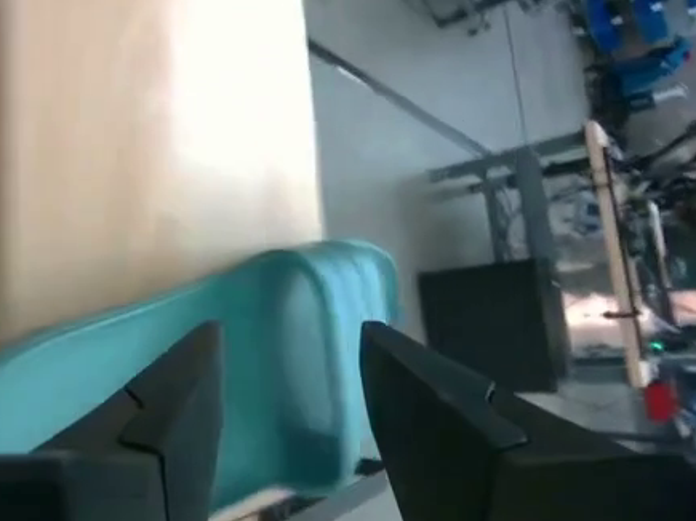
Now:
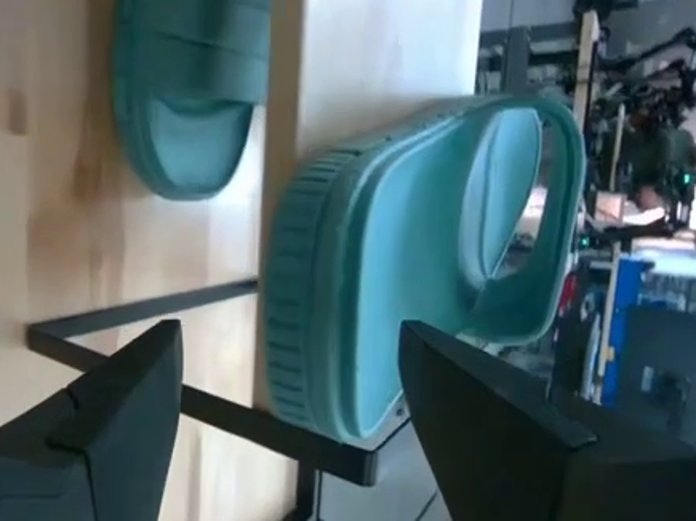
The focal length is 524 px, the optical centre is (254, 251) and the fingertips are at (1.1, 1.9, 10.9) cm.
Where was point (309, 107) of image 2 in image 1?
[30, 286]
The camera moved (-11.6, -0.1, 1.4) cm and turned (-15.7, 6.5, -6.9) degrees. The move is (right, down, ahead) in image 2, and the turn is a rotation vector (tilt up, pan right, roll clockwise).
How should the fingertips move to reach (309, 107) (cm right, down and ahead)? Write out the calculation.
In image 1: (30, 286)
Lens distortion: small
Corrected for the turn = (30, 286) rotated by (15.7, -6.5, 6.9) degrees = (-46, 105)
Disparity in x = -46 - 309 = -355 px
Pixels from centre = -46 - 254 = -300 px
Depth = (focal length × move right - pixels from centre × move ahead) / disparity = (524 × (-11.6) - (-300) × 1.4) / (-355) = (-6078.4 - (-420)) / (-355) = -5658.4 / (-355) = 15.9 cm
Right of the camera = (x - centre x) × depth / focal length = (309 - 254) × 15.9 / 524 = 1.7 cm
Down from the camera = (y - centre y) × depth / focal length = (107 - 251) × 15.9 / 524 = -4.4 cm
Offset = (right, down, depth) - fingertips = (1.7, -4.4, 15.9) - (1.1, 1.9, 10.9) = (0.6, -6.3, 5.0) cm
Would closing now pinch that exact spot? no
